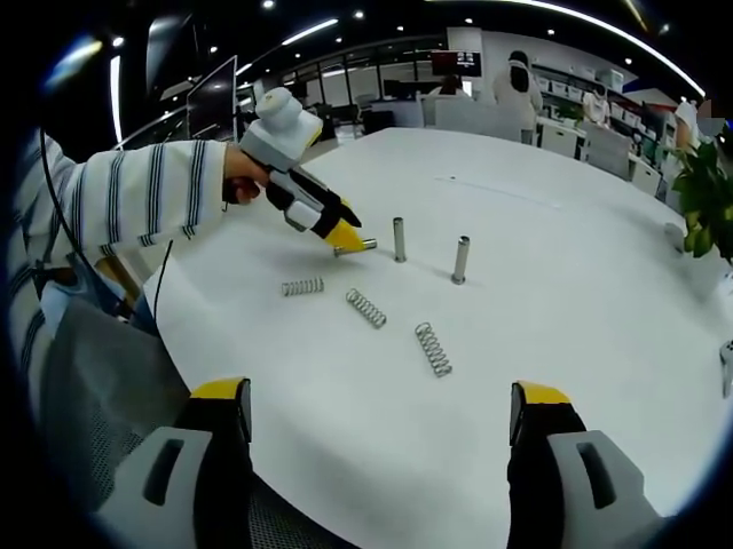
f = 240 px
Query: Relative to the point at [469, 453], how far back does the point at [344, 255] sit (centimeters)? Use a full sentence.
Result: The difference in camera distance, the point at [344, 255] minus the point at [469, 453], is 18.7 centimeters.
